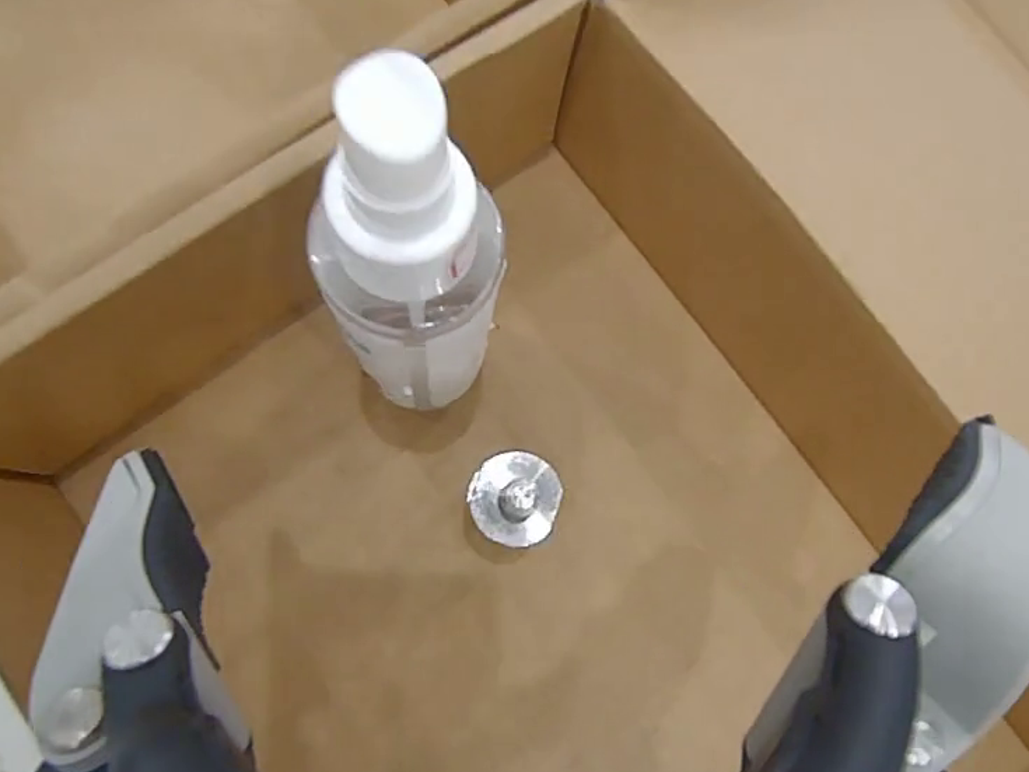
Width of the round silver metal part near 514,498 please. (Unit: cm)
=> The breadth of the round silver metal part near 514,498 is about 3.1 cm.
